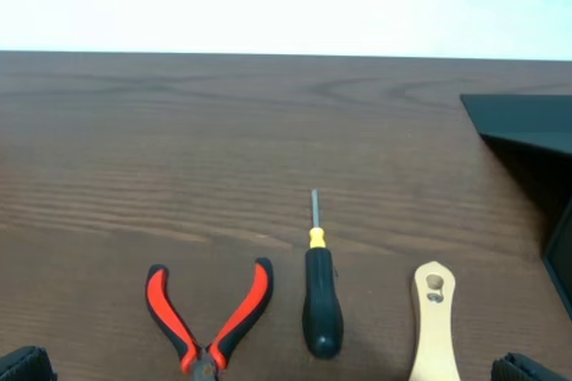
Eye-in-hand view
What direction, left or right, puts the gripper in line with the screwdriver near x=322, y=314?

right

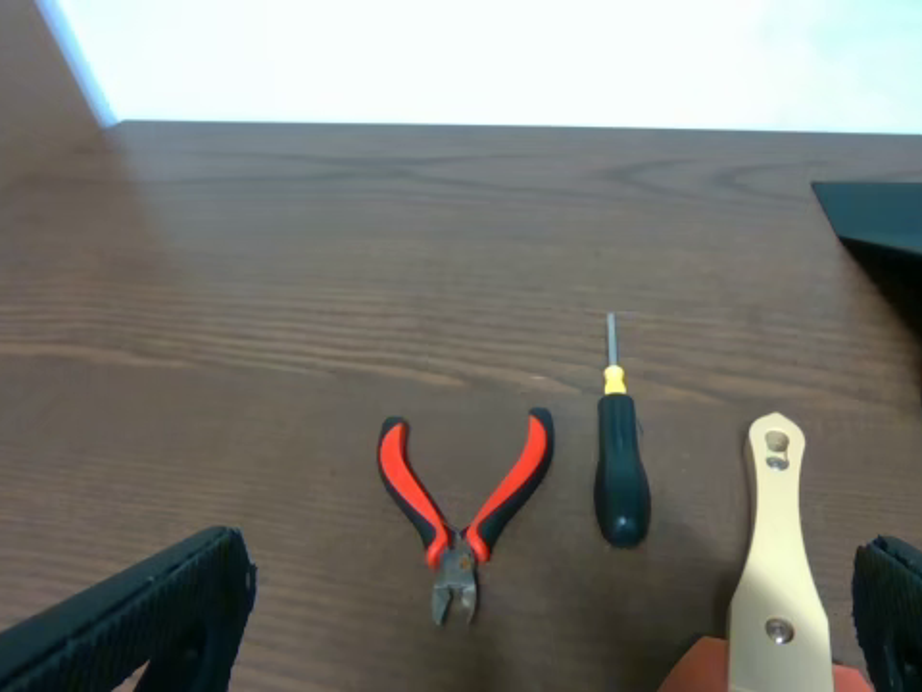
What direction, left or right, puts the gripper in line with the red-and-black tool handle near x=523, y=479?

left

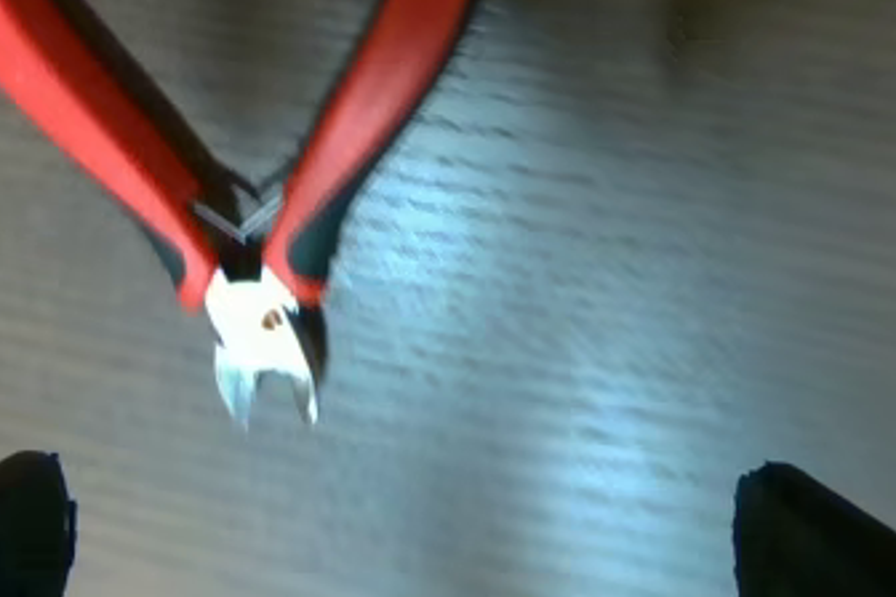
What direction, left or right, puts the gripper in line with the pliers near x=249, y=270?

left

